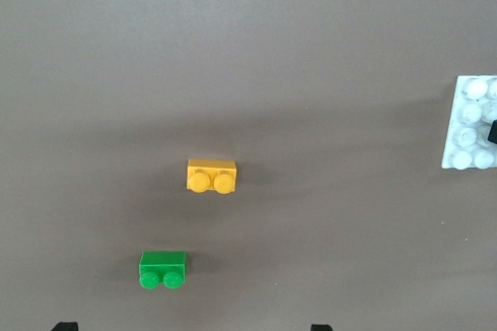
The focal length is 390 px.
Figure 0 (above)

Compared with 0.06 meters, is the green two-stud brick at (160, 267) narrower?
Yes.
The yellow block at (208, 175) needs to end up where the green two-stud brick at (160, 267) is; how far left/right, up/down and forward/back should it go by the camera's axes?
0.068 meters left, then 0.127 meters down, then 0.046 meters forward.
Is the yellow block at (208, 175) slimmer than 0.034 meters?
No.
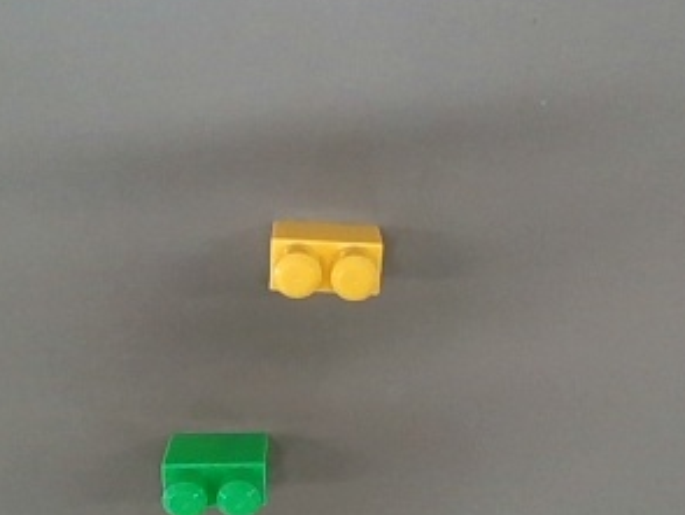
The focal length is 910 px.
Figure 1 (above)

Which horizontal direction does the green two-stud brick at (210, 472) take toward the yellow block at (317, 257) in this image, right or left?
Right.
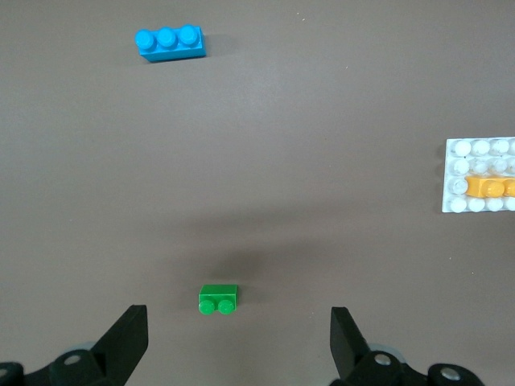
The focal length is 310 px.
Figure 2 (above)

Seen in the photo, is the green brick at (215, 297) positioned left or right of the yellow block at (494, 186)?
Left.
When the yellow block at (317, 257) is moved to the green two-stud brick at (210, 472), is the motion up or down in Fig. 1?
Down.
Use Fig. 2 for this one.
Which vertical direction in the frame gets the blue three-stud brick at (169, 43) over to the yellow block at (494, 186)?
Down.
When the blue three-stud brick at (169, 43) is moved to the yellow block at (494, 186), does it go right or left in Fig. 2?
Right.
